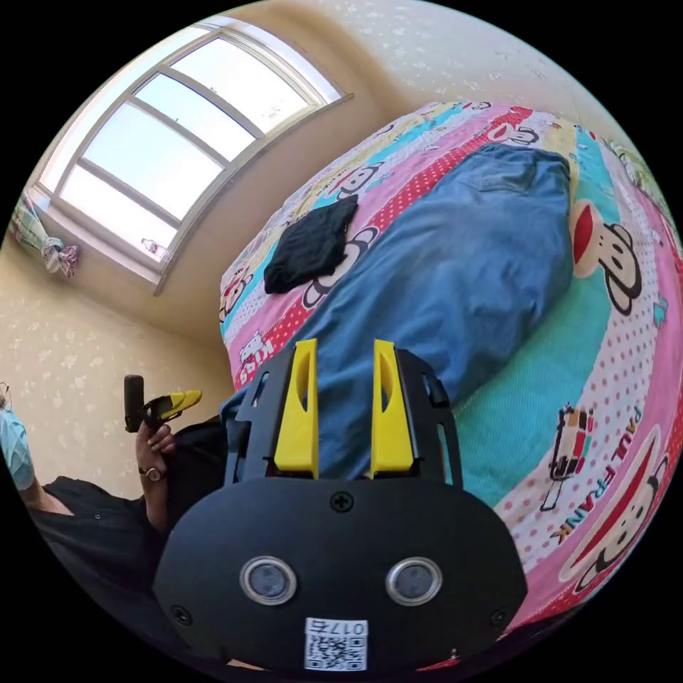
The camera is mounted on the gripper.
Point x=306, y=207 has a depth from the camera of 23.4 in.
The depth offset of point x=477, y=322 relative to point x=245, y=417 is 4.4 in.
Measured in 3D, the distance from point x=476, y=277 to point x=252, y=229 is 51.6 in.
From point x=343, y=214 to point x=245, y=417 it is 19.5 in.
Point x=343, y=214 is at a depth of 16.5 in.
Comparing how far point x=252, y=229 and point x=476, y=277 are from the camera, the farther is point x=252, y=229.
Measured from the camera, point x=348, y=499 is 1.8 in away.
